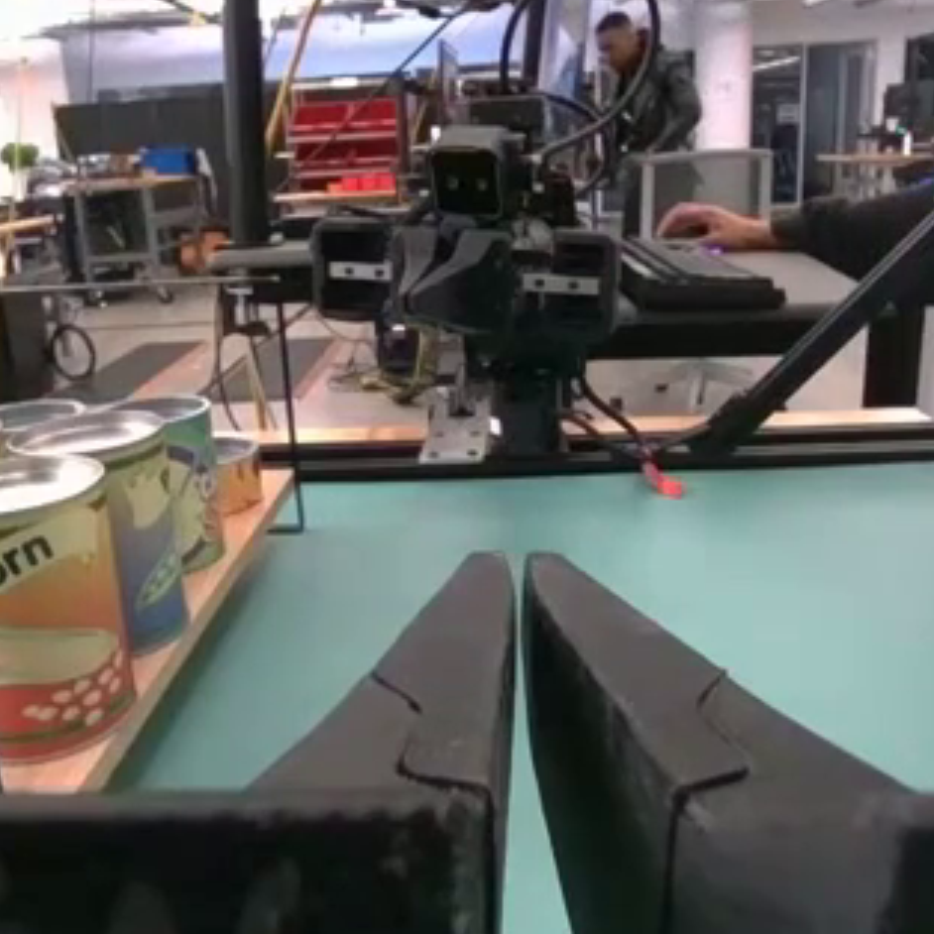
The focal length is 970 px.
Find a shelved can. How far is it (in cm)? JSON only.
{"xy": [25, 522], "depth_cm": 33.4}
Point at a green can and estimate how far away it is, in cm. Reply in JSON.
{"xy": [197, 477], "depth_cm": 50.0}
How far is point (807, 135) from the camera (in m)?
4.72
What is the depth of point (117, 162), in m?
4.94
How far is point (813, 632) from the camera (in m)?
0.49
